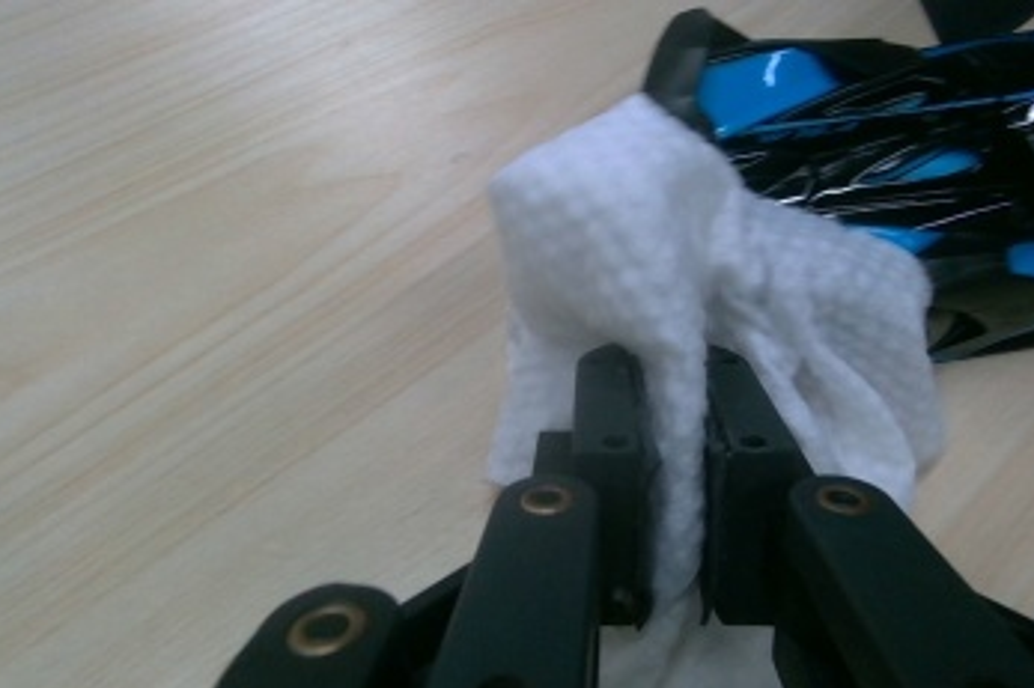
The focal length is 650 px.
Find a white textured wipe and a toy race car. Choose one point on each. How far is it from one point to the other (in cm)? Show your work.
White textured wipe: at (663, 263), depth ≈ 7.4 cm
Toy race car: at (1020, 153), depth ≈ 10.4 cm
Difference in the image plane ≈ 6.6 cm
Depth difference = 10.4 - 7.4 = 3.0 cm
Distance = √(difference in the image plane² + depth difference²) = √(6.6² + 3.0²) = 7.2 cm
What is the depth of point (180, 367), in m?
0.120
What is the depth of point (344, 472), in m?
0.110
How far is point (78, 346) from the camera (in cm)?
12.2
